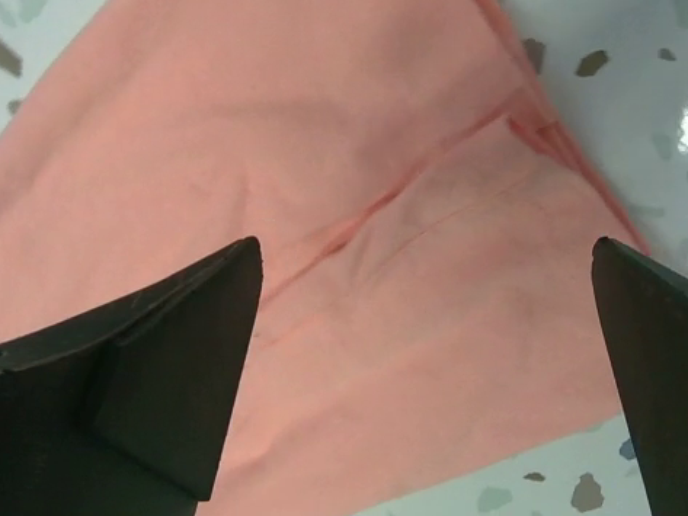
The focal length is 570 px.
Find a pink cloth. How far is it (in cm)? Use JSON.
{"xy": [307, 80], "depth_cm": 19.5}
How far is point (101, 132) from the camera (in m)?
0.23
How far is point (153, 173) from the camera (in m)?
0.23
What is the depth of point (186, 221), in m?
0.23
